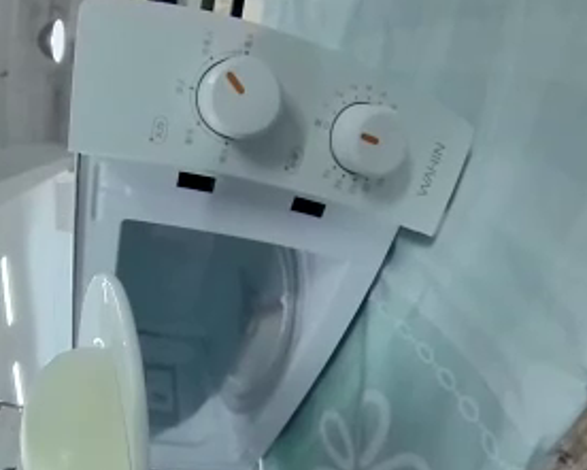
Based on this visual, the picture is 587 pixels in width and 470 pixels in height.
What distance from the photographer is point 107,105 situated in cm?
14.5

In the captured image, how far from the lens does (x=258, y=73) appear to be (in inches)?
6.09

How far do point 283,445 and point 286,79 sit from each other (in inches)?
14.15

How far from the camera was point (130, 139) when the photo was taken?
154 millimetres

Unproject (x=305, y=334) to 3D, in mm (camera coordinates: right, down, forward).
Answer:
(14, 91, 305)

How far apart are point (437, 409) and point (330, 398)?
4.76 inches

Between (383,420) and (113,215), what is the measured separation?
256 mm

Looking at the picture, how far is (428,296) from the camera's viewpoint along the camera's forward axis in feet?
0.824

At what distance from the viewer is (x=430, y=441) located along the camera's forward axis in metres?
0.204

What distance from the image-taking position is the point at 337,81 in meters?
0.185

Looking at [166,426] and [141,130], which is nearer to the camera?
[141,130]

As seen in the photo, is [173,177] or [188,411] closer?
[173,177]

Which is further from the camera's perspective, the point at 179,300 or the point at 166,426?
the point at 179,300

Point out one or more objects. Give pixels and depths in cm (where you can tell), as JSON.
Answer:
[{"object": "plate", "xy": [135, 405]}, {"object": "white microwave", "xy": [252, 132], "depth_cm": 16.2}]

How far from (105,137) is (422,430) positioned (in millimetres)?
272

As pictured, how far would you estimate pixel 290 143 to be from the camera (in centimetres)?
18.7

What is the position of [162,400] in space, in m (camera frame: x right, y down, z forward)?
(-0.174, 0.235, 0.391)

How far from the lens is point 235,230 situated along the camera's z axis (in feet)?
0.737
